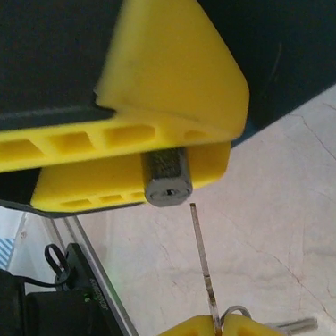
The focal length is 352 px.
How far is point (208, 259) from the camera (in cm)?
27.1
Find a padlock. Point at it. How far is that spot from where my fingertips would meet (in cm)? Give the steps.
Where the fingertips would meet: at (218, 335), depth ≈ 9.3 cm
Padlock: at (165, 178), depth ≈ 9.0 cm
Ahead = object depth - fingertip depth = 9.0 - 9.3 = -0.3 cm
Right of the fingertips ≈ -1.4 cm
Down from the fingertips ≈ -4.1 cm
Total distance = √(ahead² + right² + down²) = √((-0.3)² + (-1.4)² + (-4.1)²) = 4.3 cm
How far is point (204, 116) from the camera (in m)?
0.08
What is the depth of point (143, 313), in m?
0.32
